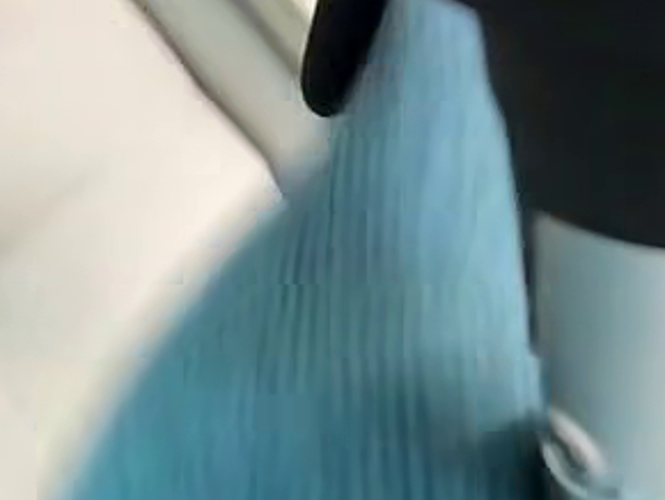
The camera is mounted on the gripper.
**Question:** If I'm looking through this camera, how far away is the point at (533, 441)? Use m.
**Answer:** That's 0.090 m.

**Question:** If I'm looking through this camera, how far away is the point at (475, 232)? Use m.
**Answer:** That's 0.097 m.

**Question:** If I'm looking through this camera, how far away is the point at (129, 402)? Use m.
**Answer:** That's 0.095 m.

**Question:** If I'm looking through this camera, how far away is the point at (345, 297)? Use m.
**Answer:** That's 0.094 m.

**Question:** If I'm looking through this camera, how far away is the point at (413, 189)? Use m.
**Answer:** That's 0.098 m.

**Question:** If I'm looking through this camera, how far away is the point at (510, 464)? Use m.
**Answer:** That's 0.089 m.

